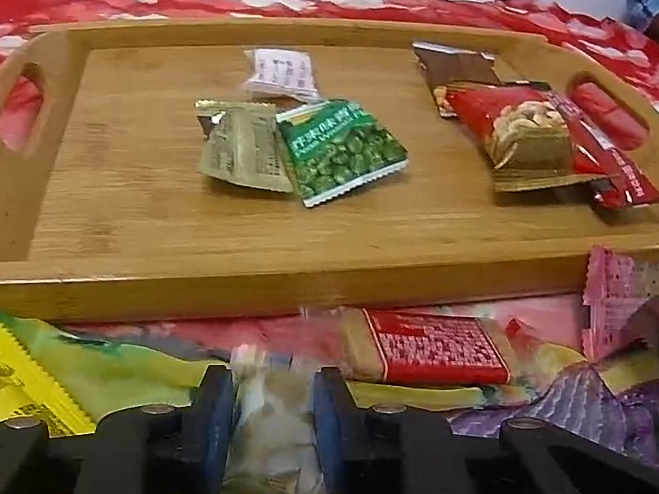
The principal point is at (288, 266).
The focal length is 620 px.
What are the camera-frame x, y, z coordinates of the green pea packet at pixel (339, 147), in cm? The axes are x right, y forward, z up.
(2.7, 26.5, 3.6)
